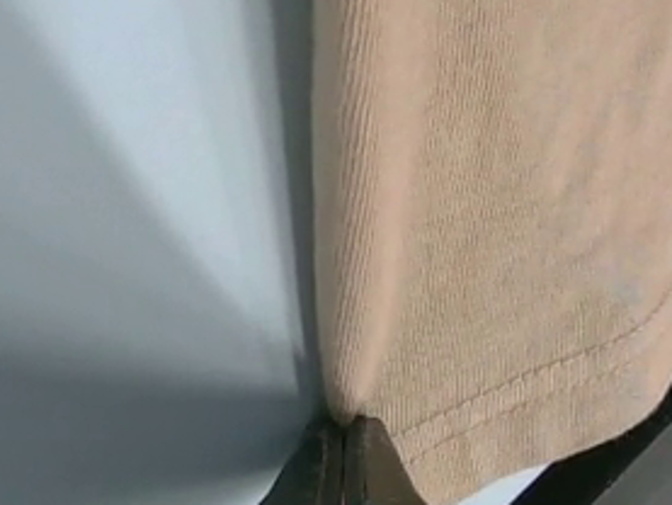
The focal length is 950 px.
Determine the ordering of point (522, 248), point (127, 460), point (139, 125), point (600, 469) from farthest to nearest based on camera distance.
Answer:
point (600, 469) → point (522, 248) → point (127, 460) → point (139, 125)

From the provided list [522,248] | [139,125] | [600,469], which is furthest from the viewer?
[600,469]

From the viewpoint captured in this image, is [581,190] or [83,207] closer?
[83,207]

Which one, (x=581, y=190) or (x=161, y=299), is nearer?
(x=161, y=299)

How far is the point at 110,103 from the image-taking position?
9.5 centimetres

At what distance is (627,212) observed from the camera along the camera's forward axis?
16.6 centimetres

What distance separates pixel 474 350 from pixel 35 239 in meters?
0.081

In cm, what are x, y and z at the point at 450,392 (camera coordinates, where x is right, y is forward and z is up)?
(1.9, 15.6, -2.3)

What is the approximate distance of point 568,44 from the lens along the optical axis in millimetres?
136

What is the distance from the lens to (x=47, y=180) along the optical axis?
0.095 m

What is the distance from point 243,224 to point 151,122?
0.066ft

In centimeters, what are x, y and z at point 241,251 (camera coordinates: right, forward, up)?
(-1.2, 11.7, 0.0)

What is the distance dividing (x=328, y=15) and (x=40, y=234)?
38 millimetres

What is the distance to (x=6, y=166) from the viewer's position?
9.1 cm

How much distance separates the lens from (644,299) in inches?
7.05

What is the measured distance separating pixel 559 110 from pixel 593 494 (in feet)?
0.430

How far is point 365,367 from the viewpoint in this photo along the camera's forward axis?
136 millimetres

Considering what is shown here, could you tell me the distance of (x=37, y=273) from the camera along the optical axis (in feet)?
0.326

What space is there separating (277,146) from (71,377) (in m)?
0.036

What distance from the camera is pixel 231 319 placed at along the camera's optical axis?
0.402 ft

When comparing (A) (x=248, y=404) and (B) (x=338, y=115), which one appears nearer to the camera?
(B) (x=338, y=115)

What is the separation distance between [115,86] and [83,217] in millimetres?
14

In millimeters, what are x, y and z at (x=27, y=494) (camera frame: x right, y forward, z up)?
(-38, 114, -29)
